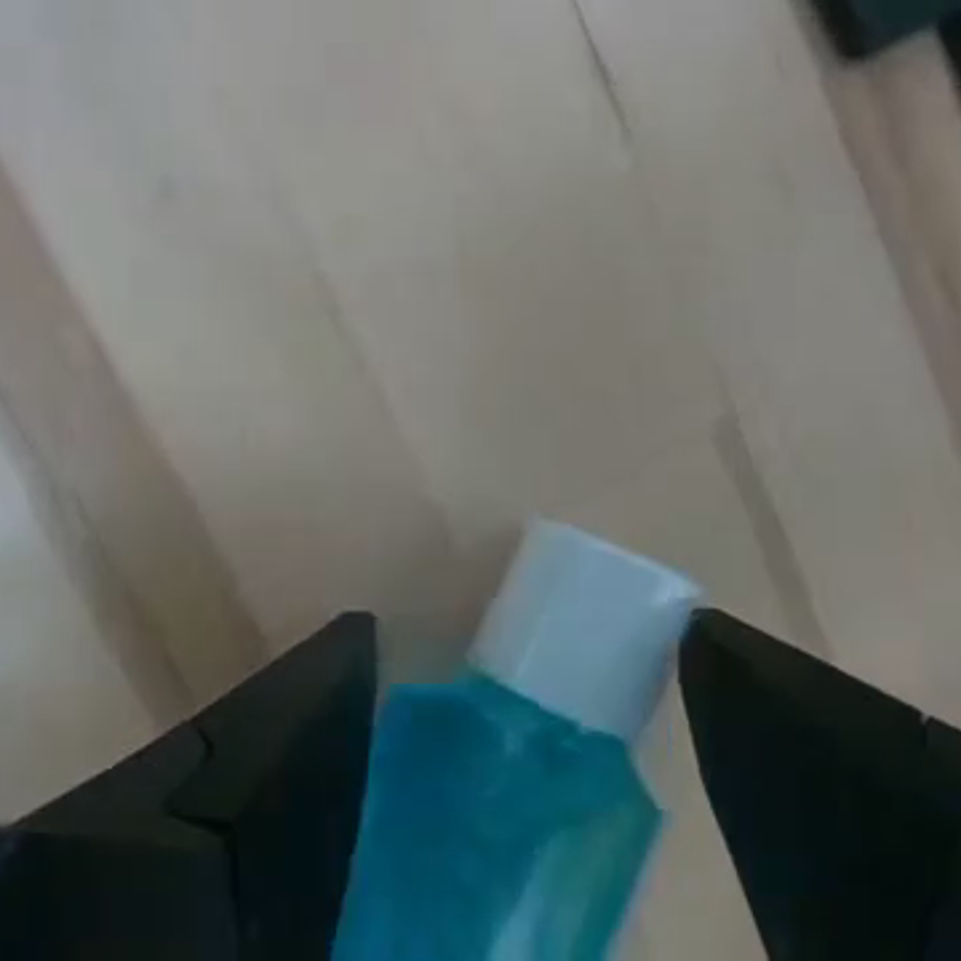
What should the robot do to move the white cap at (593, 609) to where the blue bottle at (511, 826) is? Give the distances along the camera's left/right, up/down and forward/back. Answer in centimetres. -> 1.0cm to the left; 2.4cm down; 0.5cm back
Does the white cap at (593, 609) measure less than 0.9cm in width? Reply YES or NO. -> NO
